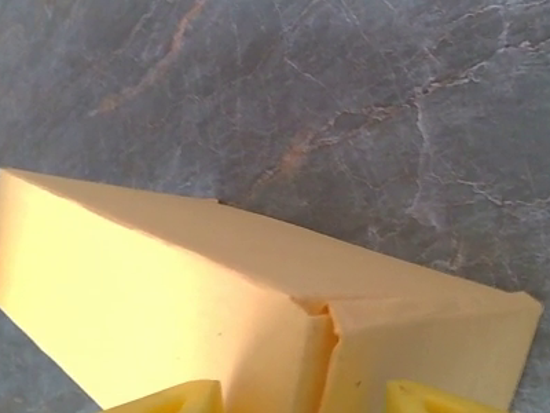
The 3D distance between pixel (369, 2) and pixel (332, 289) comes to 14.6 cm.
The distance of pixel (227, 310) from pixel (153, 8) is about 26.1 cm.
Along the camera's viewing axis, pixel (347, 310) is 8.8 cm out.
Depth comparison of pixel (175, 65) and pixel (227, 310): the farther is pixel (175, 65).
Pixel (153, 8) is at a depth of 31.4 cm.
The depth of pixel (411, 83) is 19.1 cm.
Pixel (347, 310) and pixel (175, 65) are 23.6 cm apart.
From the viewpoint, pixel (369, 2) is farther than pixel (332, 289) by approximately 10.8 cm.
